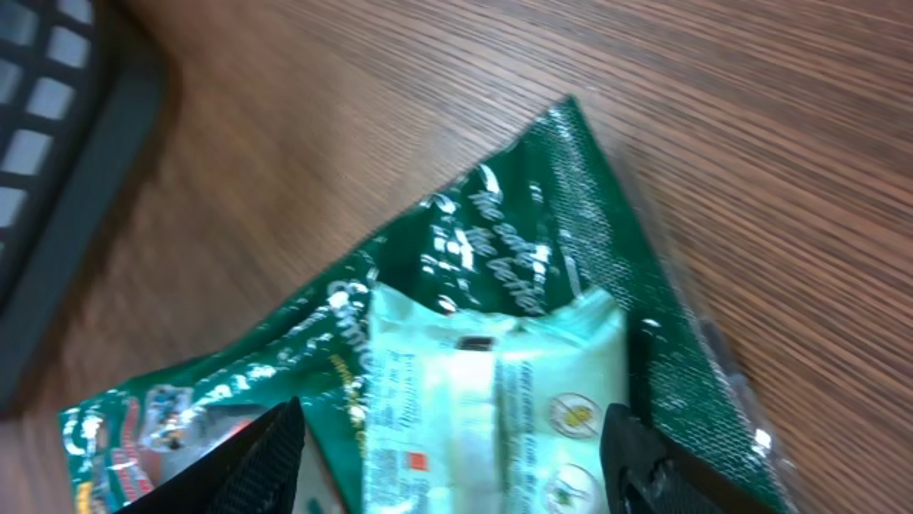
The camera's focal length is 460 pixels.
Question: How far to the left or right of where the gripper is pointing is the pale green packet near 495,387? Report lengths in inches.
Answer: Right 0.4 inches

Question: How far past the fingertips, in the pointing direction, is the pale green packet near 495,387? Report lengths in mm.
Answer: 17 millimetres

